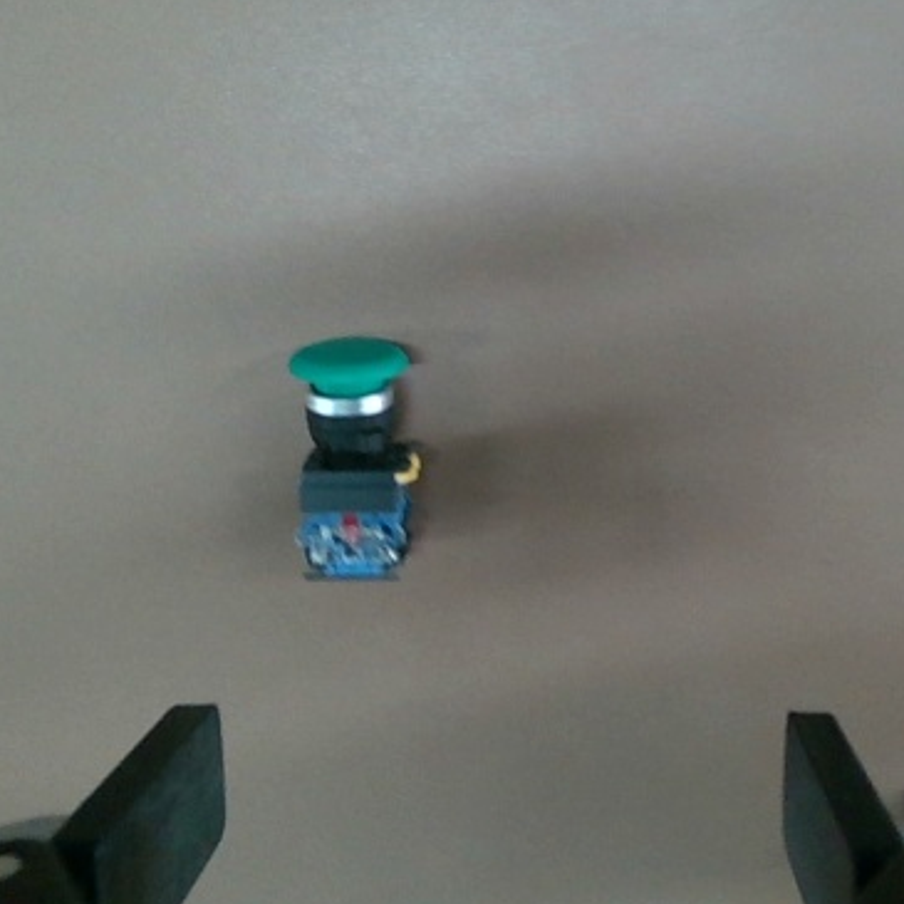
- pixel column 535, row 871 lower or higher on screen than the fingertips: lower
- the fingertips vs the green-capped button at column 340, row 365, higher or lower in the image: lower
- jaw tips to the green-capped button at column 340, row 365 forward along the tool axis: 15.7 cm
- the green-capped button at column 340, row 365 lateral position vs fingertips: left 6.5 cm
